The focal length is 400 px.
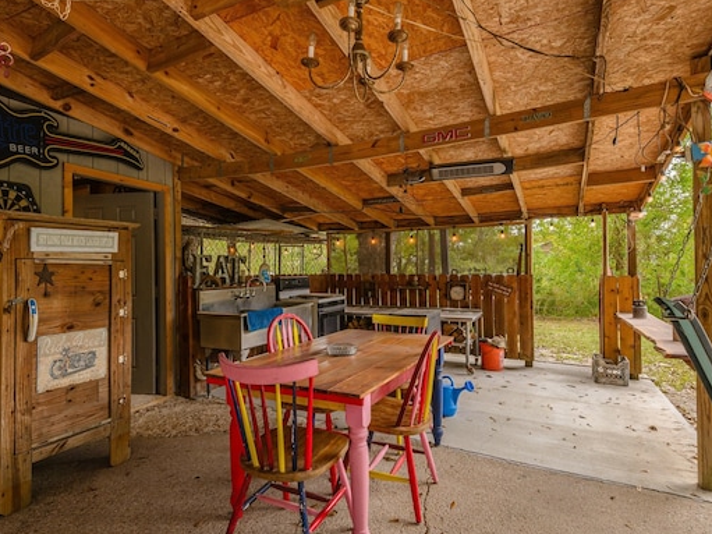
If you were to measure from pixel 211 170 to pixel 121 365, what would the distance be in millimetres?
2613

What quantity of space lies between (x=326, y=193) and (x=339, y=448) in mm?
5114

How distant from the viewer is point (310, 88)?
3.55 meters

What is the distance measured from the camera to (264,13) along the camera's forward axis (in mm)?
2774

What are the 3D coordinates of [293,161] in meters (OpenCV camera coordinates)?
(-0.69, -1.14, 4.37)

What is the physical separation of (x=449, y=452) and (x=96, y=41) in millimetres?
3913

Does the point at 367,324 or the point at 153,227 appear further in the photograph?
the point at 367,324

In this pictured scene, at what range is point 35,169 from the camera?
133 inches

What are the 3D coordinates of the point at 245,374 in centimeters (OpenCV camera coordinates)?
(-48, 47, 173)

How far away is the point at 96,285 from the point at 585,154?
183 inches

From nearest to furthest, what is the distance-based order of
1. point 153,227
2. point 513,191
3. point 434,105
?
point 434,105 < point 153,227 < point 513,191

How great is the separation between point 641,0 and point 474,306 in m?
4.87

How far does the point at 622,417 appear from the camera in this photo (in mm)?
4053

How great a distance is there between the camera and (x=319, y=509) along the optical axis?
2.34 metres

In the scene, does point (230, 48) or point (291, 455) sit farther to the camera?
point (230, 48)

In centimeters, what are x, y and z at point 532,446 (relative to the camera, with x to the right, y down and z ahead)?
(143, 147, 333)

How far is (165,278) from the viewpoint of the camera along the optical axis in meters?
4.64

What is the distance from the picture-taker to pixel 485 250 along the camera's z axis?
13.7 metres

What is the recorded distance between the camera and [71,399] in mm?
2603

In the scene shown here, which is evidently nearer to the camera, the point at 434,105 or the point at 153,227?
the point at 434,105

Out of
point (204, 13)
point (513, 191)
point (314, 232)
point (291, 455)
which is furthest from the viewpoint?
point (314, 232)

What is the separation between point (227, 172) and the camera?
15.4ft

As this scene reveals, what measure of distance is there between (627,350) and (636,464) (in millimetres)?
3019
